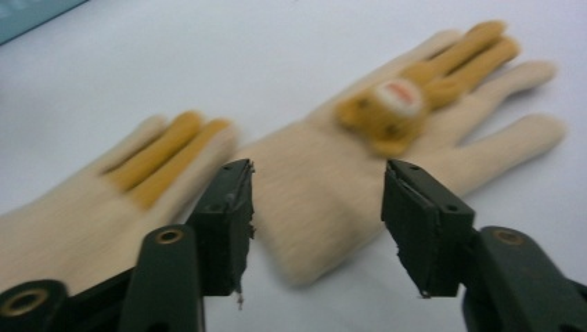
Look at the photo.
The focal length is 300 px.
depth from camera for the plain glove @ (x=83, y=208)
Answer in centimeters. 14.2 cm
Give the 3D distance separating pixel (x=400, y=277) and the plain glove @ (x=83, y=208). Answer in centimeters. 14.9 cm
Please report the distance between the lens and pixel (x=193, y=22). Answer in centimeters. 25.7 cm
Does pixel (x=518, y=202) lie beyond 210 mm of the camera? no
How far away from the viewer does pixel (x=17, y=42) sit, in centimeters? 26.0 cm
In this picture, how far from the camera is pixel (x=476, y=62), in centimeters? 18.0 cm
